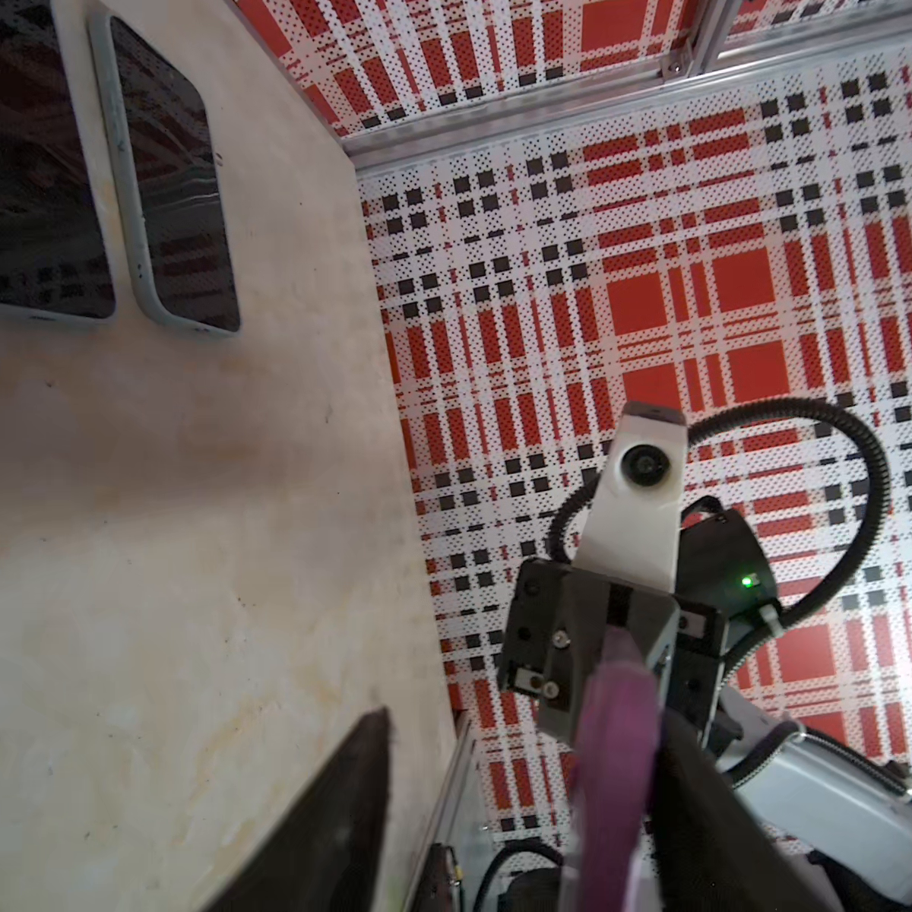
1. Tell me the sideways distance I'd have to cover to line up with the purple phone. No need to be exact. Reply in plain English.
The lateral move that lines the hand up with the purple phone is 13 millimetres to the right.
